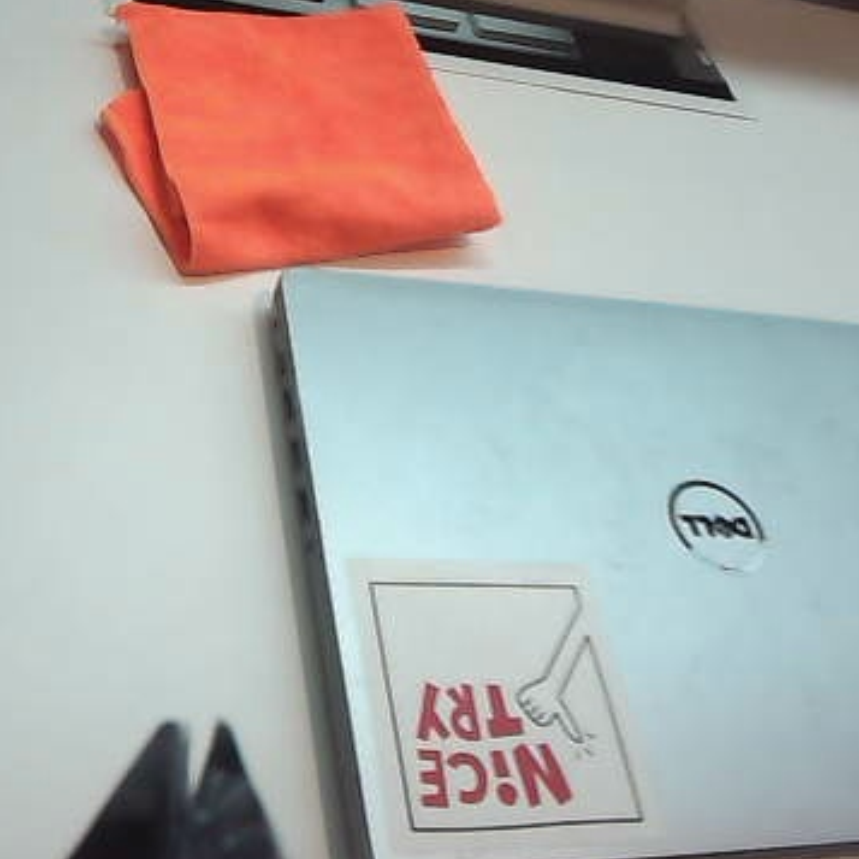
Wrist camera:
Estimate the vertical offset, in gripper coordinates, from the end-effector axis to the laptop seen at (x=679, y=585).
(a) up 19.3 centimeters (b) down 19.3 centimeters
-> (b) down 19.3 centimeters
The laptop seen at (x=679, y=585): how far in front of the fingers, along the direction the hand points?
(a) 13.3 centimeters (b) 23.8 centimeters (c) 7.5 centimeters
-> (b) 23.8 centimeters
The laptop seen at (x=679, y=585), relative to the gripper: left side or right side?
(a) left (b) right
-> (b) right
